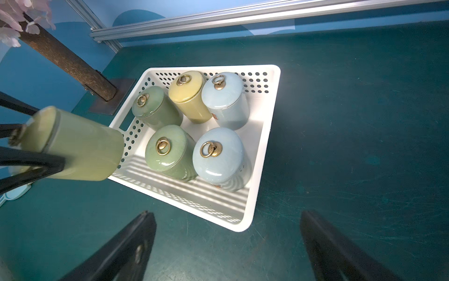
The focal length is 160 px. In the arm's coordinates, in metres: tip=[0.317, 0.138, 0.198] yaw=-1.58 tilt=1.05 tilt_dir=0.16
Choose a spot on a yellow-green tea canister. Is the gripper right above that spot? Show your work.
Yellow-green tea canister: pixel (80, 151)
Where the gripper would land: (258, 235)
Error right in the image ≈ -0.189 m
Error up in the image ≈ 0.075 m
Image right, in the arm's axes = (cos(yaw), sin(yaw)) = (cos(-1.58), sin(-1.58)) = (-0.009, -1.000)
Image up, in the arm's axes = (-sin(yaw), cos(yaw)) = (1.000, -0.009)
Move = error right × image right + error up × image up = -0.189 × (-0.009, -1.000) + 0.075 × (1.000, -0.009) = (0.077, 0.188) m
Target = tip + move = (0.317, 0.138) + (0.077, 0.188) = (0.394, 0.326) m
Length of the move = √(0.077² + 0.188²) = 0.203 m
Lined up (within 0.02 m)? 0.203 ≥ 0.02, so no
